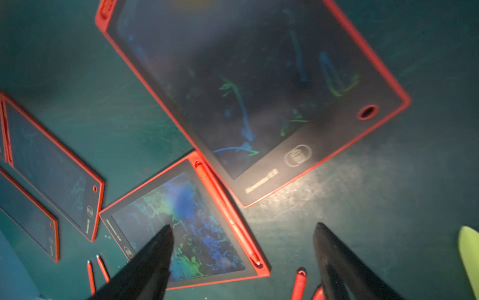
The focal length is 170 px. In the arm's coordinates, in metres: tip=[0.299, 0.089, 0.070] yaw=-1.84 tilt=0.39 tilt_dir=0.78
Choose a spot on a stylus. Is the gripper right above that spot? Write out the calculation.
Stylus: at (98, 259)
Spot straight below the gripper: (268, 185)
Offset right in the image ≈ -0.298 m
Offset up in the image ≈ -0.201 m
Image right, in the arm's axes = (cos(yaw), sin(yaw)) = (cos(-1.84), sin(-1.84)) = (-0.266, -0.964)
Image up, in the arm's axes = (-sin(yaw), cos(yaw)) = (0.964, -0.266)
Move = offset right * image right + offset up * image up = -0.298 * (-0.266, -0.964) + (-0.201) * (0.964, -0.266) = (-0.114, 0.341) m
New position = tip + move = (0.299, 0.089) + (-0.114, 0.341) = (0.185, 0.430) m
Distance to move = sqrt((-0.114)^2 + 0.341^2) = 0.360 m
Lined up (within 0.02 m)? 0.360 >= 0.02, so no
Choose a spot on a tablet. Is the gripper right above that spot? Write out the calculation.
Tablet: at (182, 199)
Spot straight below the gripper: (268, 185)
Offset right in the image ≈ -0.097 m
Offset up in the image ≈ -0.036 m
Image right, in the arm's axes = (cos(yaw), sin(yaw)) = (cos(-1.84), sin(-1.84)) = (-0.266, -0.964)
Image up, in the arm's axes = (-sin(yaw), cos(yaw)) = (0.964, -0.266)
Move = offset right * image right + offset up * image up = -0.097 * (-0.266, -0.964) + (-0.036) * (0.964, -0.266) = (-0.009, 0.103) m
New position = tip + move = (0.299, 0.089) + (-0.009, 0.103) = (0.290, 0.192) m
Distance to move = sqrt((-0.009)^2 + 0.103^2) = 0.103 m
Lined up (within 0.02 m)? 0.103 >= 0.02, so no
